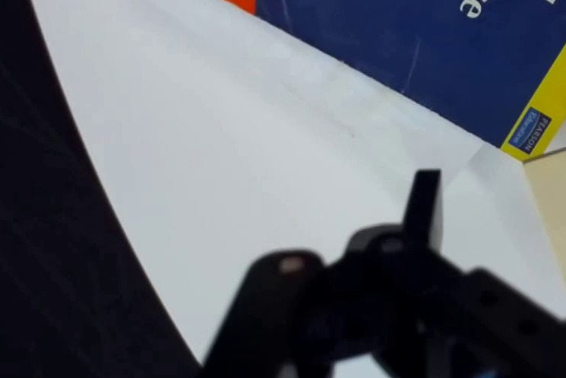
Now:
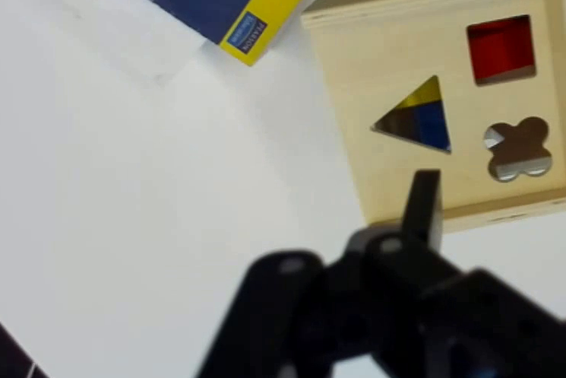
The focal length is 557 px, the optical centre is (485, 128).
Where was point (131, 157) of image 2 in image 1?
hidden
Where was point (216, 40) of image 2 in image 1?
[497, 143]
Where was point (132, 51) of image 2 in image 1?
[406, 164]
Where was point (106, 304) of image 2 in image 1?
out of view
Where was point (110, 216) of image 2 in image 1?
hidden
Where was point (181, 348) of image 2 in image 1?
out of view
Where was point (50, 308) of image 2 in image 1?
out of view
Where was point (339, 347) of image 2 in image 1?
on the gripper
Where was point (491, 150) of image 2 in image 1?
out of view
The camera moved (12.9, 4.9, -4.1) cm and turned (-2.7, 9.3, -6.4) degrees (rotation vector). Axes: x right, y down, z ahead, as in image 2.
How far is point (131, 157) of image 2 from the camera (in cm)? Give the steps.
In image 1: hidden, so can't triangulate
Depth ≈ 44.3 cm
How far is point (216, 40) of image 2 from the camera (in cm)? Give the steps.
In image 1: (497, 143)
Lens distortion: small
Corrected for the turn = (497, 143) rotated by (2.7, -9.3, 6.4) degrees = (406, 113)
Parallax in x = 406 - 216 = 190 px
Pixels from centre = 406 - 485 = -79 px
Depth = (focal length × move right - pixels from centre × move ahead) / parallax = (557 × 12.9 - (-79) × (-4.1)) / 190 = (7185.3 - 323.9) / 190 = 6861.4 / 190 = 36.1 cm
